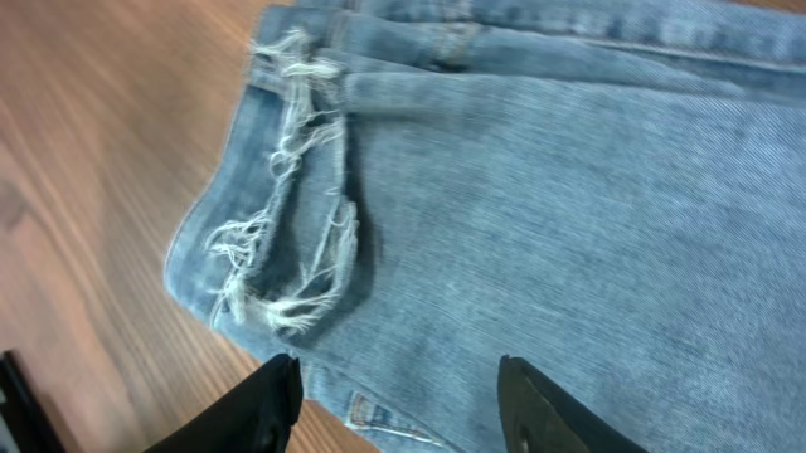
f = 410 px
How far apart sideways are the gripper tips and the jeans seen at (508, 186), and in what direction?
Something like 4.7 cm to the right.

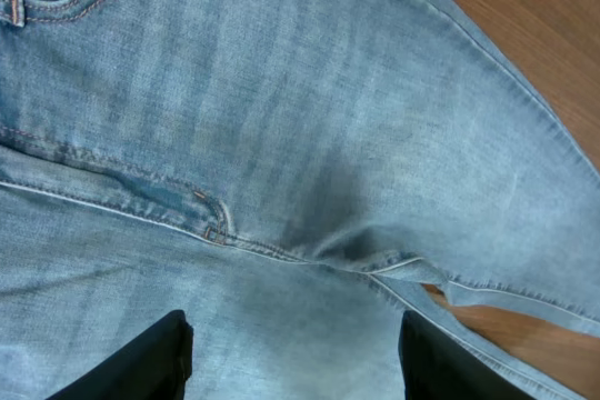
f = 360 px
How far apart sideways are the gripper tips and the jeans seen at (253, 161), and in what direction?
Something like 2.9 cm to the left.

